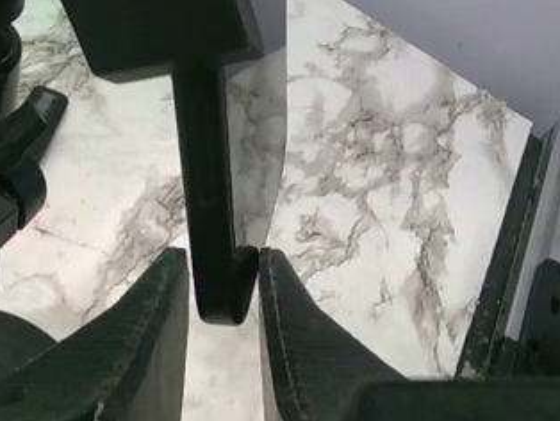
Is the spot at (173,182) out past 880 mm from the camera?

No

Would you say the spot at (534,241) sits under 1000 mm away from the camera?

Yes

distance camera the spot at (207,52)
Report lengths in mm.

About 93 mm

